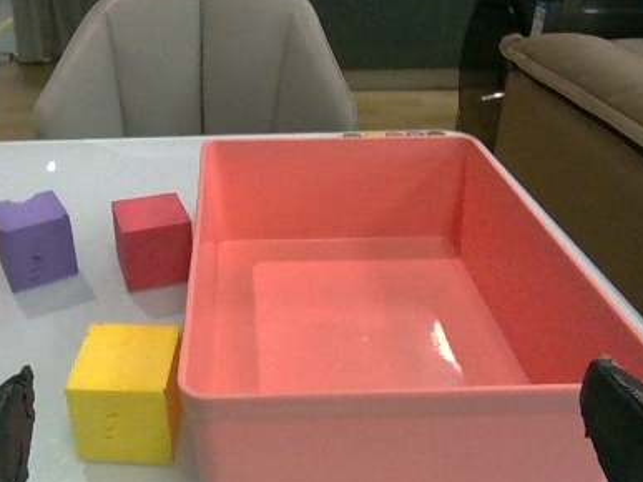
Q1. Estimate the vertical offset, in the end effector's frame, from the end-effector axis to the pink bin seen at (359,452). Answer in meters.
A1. 0.198 down

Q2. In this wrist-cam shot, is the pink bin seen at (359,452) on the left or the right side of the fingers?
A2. right

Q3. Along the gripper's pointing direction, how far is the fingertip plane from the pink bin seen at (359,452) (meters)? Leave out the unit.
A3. 0.163

